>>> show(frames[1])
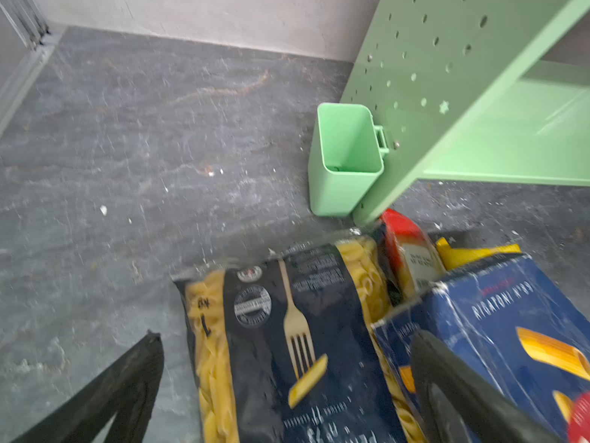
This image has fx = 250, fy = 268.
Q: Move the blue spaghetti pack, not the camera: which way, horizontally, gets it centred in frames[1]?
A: left
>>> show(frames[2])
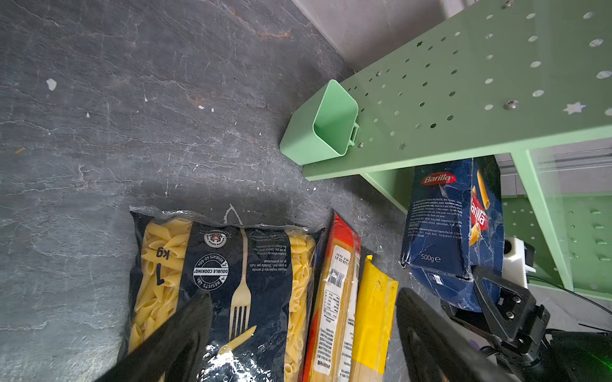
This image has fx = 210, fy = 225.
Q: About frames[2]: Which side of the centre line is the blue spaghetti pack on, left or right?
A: right
